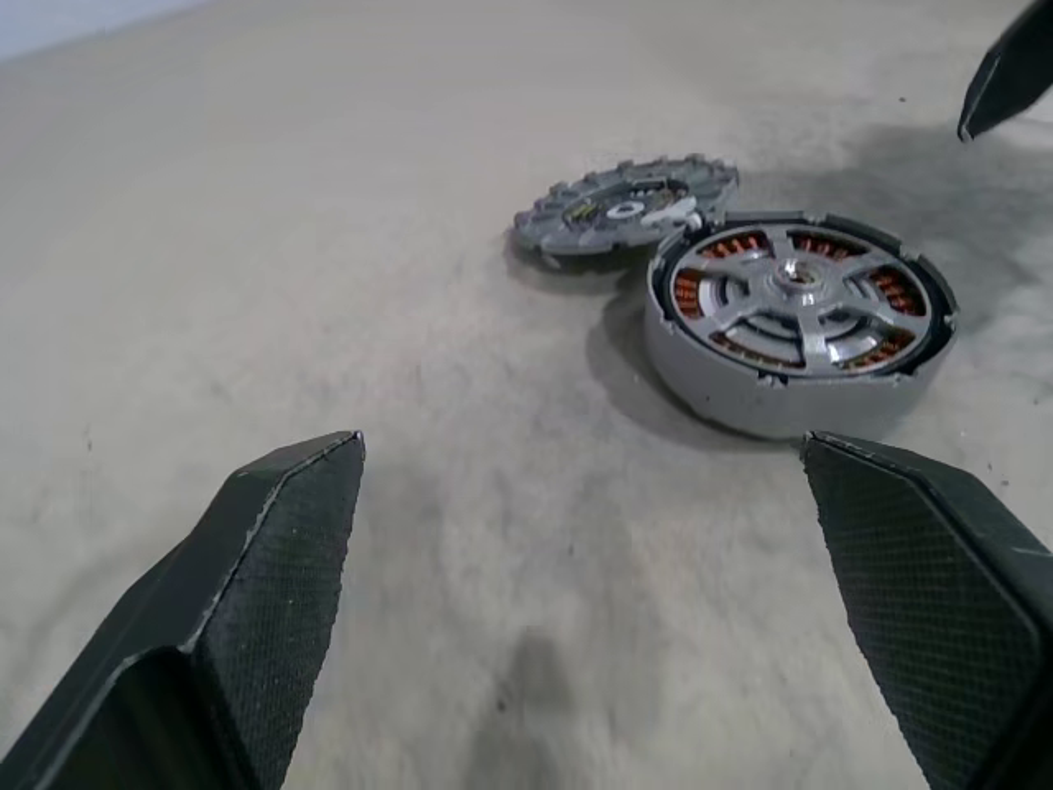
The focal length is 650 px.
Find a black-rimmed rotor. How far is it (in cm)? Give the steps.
Pixel: (802, 297)
Edges: (645, 325), (955, 325)
Size in the image = 955 - 645 = 310 px
Physical size ≈ 9.2 cm
Depth = focal length · physical size / size in the image = 650 · 9.2 / 310 = 19.3 cm
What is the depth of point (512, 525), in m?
0.185
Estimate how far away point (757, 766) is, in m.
0.139
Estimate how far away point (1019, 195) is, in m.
0.293
